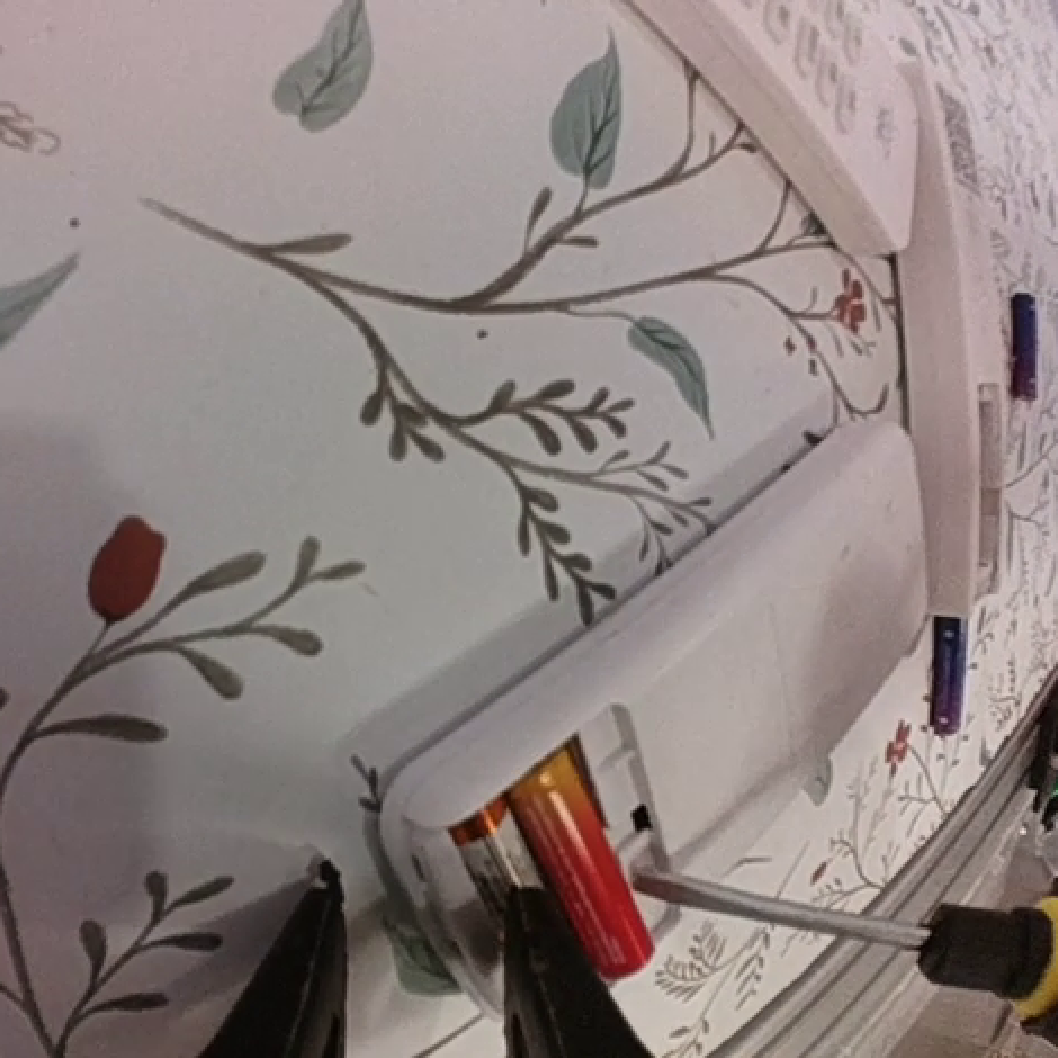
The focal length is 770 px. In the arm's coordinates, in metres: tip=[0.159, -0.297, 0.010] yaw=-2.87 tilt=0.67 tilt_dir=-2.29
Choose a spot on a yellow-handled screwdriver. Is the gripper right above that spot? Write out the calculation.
Yellow-handled screwdriver: at (1023, 955)
Going straight down, the gripper lands at: (426, 918)
Offset right in the image ≈ 0.061 m
Offset up in the image ≈ -0.008 m
Image right, in the arm's axes = (cos(yaw), sin(yaw)) = (cos(-2.87), sin(-2.87)) = (-0.963, -0.268)
Image up, in the arm's axes = (-sin(yaw), cos(yaw)) = (0.268, -0.963)
Move = offset right × image right + offset up × image up = 0.061 × (-0.963, -0.268) + (-0.008) × (0.268, -0.963) = (-0.061, -0.009) m
Target = tip + move = (0.159, -0.297) + (-0.061, -0.009) = (0.098, -0.306) m
Distance to move = √((-0.061)² + (-0.009)²) = 0.062 m
Lined up (within 0.02 m)? 0.062 ≥ 0.02, so no
